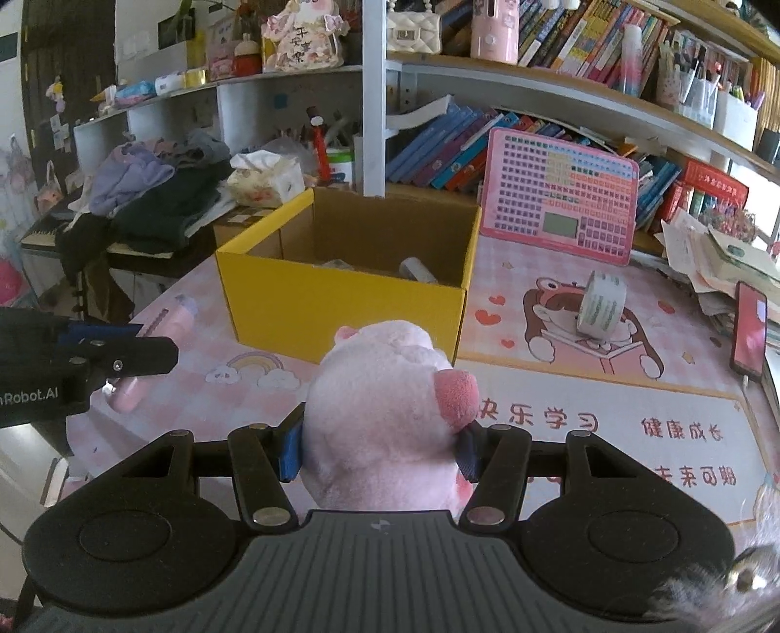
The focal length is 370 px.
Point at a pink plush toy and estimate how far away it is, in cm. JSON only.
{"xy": [384, 409], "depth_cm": 10.5}
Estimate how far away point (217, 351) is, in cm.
38.5
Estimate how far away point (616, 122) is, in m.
0.63
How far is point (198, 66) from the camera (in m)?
0.81
